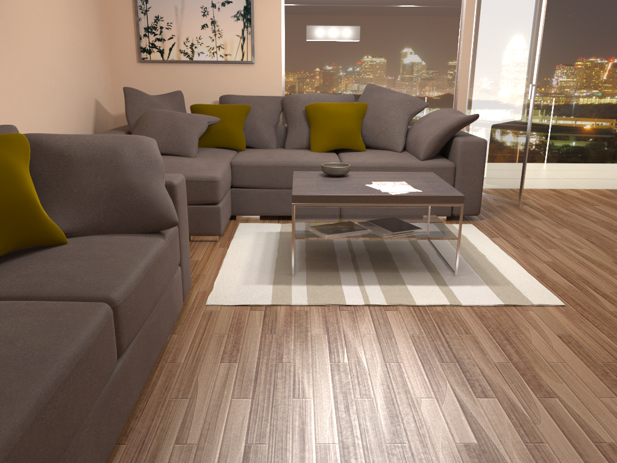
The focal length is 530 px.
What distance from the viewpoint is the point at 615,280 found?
3.56 m

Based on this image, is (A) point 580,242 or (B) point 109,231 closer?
(B) point 109,231

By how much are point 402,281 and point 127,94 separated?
3302 mm

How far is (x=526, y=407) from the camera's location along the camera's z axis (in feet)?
7.17

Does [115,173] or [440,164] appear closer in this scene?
[115,173]

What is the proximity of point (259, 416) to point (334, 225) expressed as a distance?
1829 mm

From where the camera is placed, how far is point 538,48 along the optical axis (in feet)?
16.8

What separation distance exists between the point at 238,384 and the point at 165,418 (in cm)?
35

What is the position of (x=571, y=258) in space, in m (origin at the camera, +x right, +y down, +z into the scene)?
(1.95, 0.20, 3.97)

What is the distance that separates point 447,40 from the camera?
5.90 m

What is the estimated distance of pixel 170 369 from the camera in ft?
8.01

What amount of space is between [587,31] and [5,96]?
353 inches

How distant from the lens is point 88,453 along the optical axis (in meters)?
1.62

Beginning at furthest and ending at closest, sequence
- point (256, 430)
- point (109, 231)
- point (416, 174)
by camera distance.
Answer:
point (416, 174), point (109, 231), point (256, 430)

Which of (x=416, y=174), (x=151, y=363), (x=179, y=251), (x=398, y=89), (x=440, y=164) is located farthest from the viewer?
(x=398, y=89)

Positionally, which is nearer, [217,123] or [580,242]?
[580,242]

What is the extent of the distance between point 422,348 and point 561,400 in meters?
0.66

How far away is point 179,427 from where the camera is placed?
2.05 m

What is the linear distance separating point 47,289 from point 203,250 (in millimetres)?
2177

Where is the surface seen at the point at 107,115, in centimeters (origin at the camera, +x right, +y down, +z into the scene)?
(-219, -126, 582)

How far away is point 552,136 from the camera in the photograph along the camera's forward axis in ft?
31.6

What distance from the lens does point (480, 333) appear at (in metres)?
2.81

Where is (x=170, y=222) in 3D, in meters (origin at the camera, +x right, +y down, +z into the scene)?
(-0.67, -0.05, 2.58)
